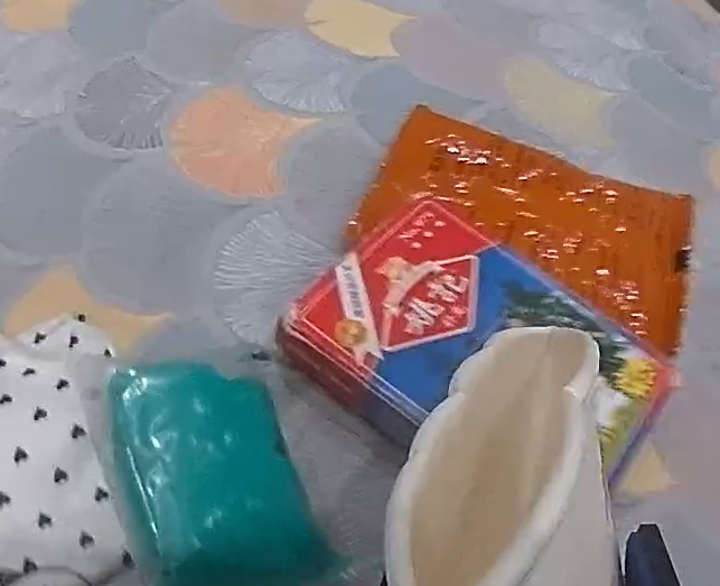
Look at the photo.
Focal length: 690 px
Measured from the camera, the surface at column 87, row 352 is 15.9 centimetres away.
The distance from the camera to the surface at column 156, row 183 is 21.4 centimetres.
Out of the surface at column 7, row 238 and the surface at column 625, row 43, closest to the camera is the surface at column 7, row 238.
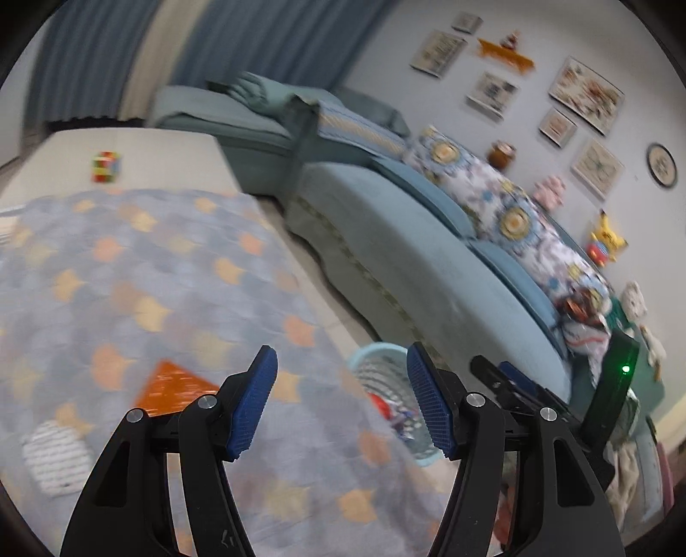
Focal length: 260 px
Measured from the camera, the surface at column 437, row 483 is 27.8 centimetres away.
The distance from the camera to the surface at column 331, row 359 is 35.8 centimetres.
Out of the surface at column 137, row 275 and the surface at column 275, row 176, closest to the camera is the surface at column 137, row 275.
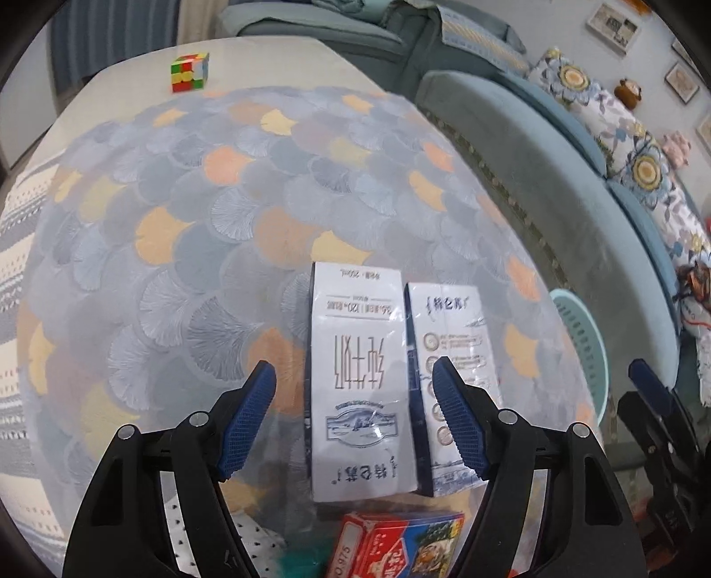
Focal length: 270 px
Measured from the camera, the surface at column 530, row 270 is 27.6 centimetres away.
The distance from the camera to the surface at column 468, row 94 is 70.0 centimetres.
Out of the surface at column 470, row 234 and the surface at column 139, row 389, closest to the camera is the surface at column 139, row 389.
